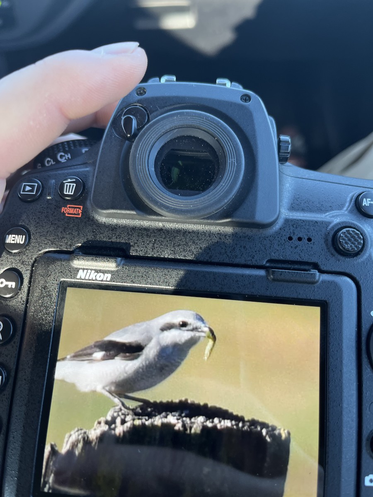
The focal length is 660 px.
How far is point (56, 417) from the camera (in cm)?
19.4
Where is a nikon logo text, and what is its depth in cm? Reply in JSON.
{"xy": [93, 275], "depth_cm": 20.0}
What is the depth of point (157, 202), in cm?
19.7
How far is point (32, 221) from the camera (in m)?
0.21
